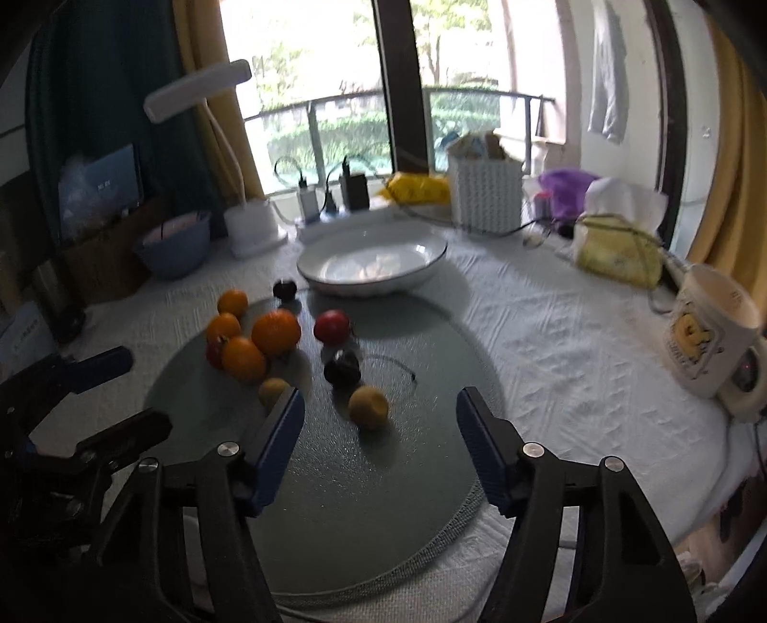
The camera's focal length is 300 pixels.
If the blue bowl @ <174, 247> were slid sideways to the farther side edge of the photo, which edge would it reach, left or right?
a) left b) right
b
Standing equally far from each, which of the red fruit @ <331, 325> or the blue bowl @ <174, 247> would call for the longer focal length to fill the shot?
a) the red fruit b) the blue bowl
a
